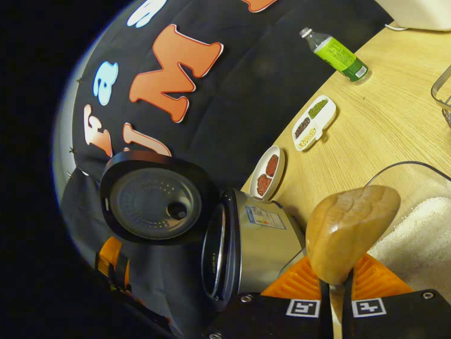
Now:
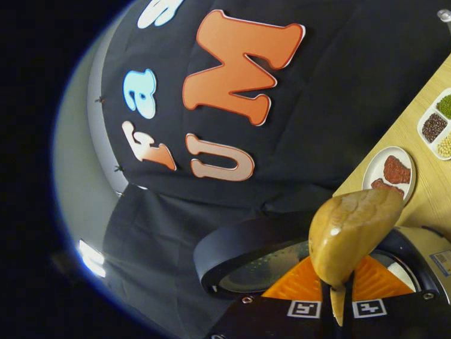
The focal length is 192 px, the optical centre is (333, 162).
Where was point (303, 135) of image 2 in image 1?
[209, 134]
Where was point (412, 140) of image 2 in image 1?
[288, 139]
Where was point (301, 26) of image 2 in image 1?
[221, 45]
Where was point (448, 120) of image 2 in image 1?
[311, 120]
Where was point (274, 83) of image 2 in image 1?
[193, 88]
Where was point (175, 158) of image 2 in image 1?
[112, 145]
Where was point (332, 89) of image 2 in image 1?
[233, 96]
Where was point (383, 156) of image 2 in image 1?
[269, 156]
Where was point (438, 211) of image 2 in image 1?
[294, 193]
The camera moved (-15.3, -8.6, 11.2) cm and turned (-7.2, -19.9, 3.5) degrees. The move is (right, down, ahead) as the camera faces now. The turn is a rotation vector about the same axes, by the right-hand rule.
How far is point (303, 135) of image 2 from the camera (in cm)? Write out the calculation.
Same point in image 1: (209, 134)
Lens distortion: too large to triangulate
Depth by eye ~ 61.4 cm
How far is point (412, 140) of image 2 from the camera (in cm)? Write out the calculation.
Same point in image 1: (288, 139)
Lens distortion: too large to triangulate
Depth by eye ~ 48.7 cm
